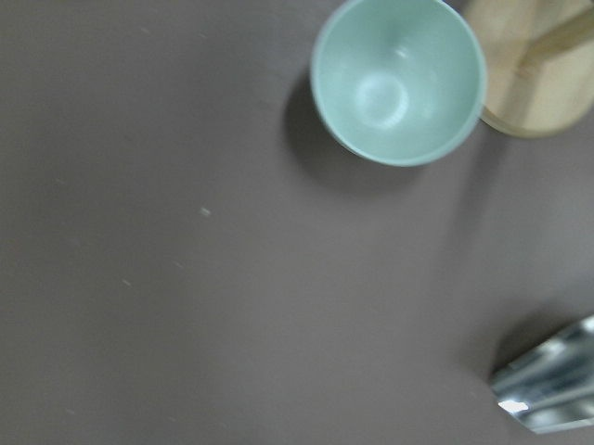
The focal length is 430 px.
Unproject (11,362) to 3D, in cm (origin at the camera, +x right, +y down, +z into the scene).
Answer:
(-22.7, 11.2, 33.8)

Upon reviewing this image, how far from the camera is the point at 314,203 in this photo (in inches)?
14.57

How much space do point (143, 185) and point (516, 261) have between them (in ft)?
1.110

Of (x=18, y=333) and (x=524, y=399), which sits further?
(x=524, y=399)

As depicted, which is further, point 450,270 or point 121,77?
point 450,270

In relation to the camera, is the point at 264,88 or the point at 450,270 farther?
the point at 450,270

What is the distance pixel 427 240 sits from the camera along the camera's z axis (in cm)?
38.5

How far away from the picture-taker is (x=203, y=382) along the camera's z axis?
0.359 meters

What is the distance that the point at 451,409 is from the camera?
390mm

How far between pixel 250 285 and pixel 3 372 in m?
0.205

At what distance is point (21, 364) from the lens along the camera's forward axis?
1.112 feet

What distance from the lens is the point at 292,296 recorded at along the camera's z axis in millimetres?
368

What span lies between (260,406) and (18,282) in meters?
0.220

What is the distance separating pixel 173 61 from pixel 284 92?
9.4 centimetres

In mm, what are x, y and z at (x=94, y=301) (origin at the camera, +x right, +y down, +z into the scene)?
(-164, 65, 346)

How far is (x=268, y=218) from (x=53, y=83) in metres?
0.202

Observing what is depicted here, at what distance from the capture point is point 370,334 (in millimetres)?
379

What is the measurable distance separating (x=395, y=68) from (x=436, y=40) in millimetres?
37

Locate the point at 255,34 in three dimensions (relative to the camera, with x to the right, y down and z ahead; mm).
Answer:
(-36, -157, 361)

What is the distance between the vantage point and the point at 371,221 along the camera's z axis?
1.239 ft

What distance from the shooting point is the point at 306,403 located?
0.371 meters
